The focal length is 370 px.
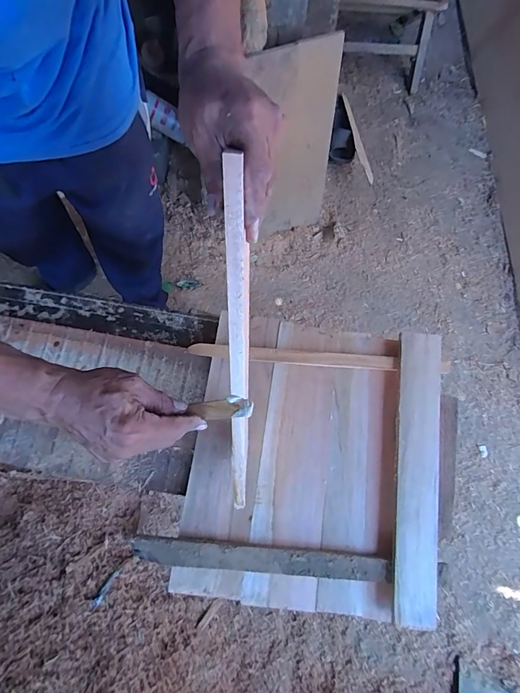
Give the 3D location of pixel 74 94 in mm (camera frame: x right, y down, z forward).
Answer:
(-226, -307, 451)

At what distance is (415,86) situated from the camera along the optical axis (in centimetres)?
162.8

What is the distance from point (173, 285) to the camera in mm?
1226

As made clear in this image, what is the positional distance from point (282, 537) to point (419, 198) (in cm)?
134.1

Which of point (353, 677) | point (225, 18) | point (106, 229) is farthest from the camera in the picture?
point (353, 677)

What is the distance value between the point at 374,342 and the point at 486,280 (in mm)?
930

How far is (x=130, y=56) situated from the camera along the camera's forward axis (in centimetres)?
50.5

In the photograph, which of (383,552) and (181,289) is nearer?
(383,552)

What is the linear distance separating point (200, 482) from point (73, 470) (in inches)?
8.04

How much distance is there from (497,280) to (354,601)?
1.227m

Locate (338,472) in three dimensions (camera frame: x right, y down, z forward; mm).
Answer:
(128, 206, 604)

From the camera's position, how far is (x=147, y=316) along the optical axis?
0.696 meters

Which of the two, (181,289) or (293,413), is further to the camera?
(181,289)

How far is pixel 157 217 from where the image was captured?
2.563ft

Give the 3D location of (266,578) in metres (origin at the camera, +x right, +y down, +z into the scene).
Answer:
(0.011, 0.350, 0.559)

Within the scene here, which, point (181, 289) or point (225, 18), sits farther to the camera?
point (181, 289)

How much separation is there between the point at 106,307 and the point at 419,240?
1.138m

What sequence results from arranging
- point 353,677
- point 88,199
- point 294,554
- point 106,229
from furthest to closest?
point 353,677, point 106,229, point 88,199, point 294,554

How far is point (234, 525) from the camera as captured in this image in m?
0.572

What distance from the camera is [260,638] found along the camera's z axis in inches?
38.19

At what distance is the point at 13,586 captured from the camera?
0.829 meters

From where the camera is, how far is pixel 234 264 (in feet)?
0.990

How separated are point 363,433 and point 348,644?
2.475 feet
